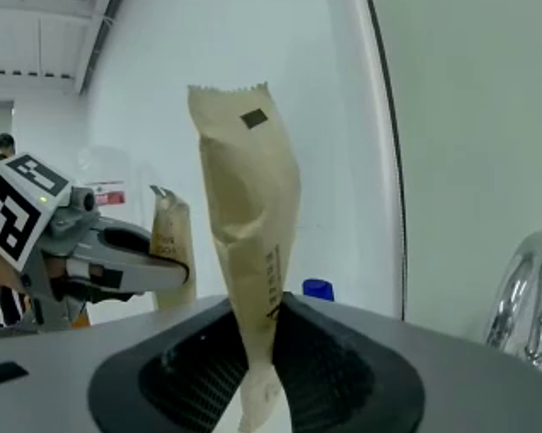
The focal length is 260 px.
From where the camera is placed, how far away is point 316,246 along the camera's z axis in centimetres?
45.9

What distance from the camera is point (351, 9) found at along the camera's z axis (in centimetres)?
41.1

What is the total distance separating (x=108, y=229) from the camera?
0.790 ft

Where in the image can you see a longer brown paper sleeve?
(249, 227)

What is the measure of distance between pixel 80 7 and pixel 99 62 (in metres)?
0.667

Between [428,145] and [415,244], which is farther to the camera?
[415,244]

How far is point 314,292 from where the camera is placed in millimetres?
365

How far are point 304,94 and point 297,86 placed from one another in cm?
2.5

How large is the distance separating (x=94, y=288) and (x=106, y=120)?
2052 mm

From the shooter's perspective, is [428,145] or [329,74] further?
[428,145]

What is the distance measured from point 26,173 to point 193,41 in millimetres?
717

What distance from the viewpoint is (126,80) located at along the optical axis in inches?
49.12

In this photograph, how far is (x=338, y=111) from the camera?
37.9cm

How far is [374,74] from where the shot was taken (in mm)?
452

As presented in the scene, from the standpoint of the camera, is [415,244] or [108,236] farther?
[415,244]

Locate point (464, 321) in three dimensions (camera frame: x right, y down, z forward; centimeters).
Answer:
(36.4, 21.4, 42.4)

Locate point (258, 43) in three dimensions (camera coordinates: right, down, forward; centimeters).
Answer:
(-2.7, -37.2, 47.6)

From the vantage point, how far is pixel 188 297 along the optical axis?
0.815ft
